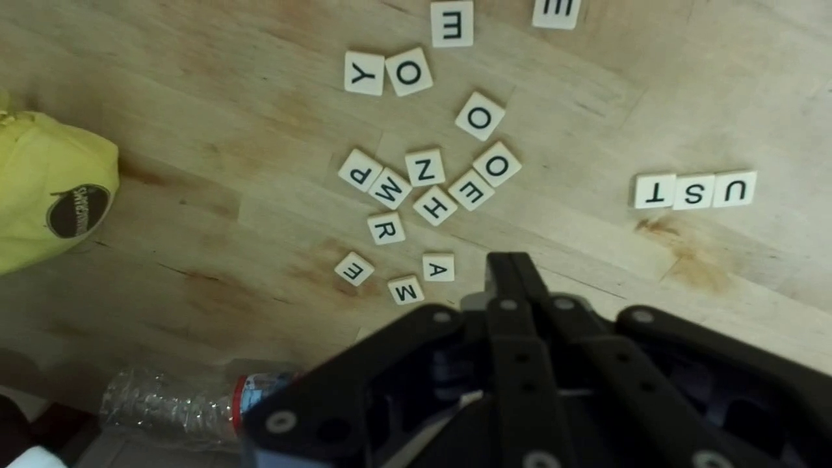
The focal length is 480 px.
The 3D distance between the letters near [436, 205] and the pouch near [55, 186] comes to 19.1 centimetres.
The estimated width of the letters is 1.9 centimetres.
